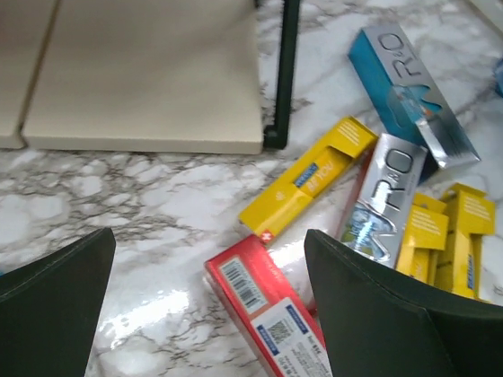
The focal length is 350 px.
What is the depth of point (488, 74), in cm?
43.3
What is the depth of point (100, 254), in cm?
13.7
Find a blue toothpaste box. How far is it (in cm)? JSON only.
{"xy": [414, 112], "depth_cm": 35.5}
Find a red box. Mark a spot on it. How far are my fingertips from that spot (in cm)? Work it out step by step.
Where the fingertips would meet: at (205, 238), depth ~ 14.9 cm
Red box: at (281, 330), depth ~ 26.4 cm
Forward = object depth - fingertip depth = 26.4 - 14.9 = 11.5 cm
Right of the fingertips ~ 5.2 cm
Down from the fingertips ~ 8.5 cm
Straight-line distance = sqrt(forward**2 + right**2 + down**2) = sqrt(11.5**2 + 5.2**2 + 8.5**2) = 15.2 cm
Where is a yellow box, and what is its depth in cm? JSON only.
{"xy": [342, 144], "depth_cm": 33.8}
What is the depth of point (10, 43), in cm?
37.6
